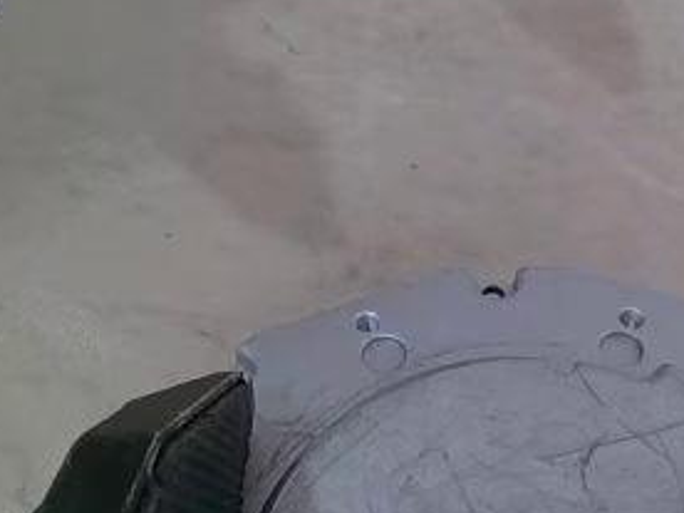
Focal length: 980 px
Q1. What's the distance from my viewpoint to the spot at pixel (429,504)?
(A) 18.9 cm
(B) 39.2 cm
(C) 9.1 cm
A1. (C)

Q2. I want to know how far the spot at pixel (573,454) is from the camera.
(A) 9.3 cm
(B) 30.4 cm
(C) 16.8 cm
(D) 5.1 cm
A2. (A)

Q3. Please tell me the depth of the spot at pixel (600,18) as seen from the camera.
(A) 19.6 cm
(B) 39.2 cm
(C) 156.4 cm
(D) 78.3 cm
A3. (A)

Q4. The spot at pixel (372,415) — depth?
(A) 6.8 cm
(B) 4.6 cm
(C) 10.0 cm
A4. (C)

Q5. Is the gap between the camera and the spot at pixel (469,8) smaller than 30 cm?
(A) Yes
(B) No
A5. (A)

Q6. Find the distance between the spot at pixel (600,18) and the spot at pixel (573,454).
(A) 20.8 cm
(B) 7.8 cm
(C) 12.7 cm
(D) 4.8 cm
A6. (C)

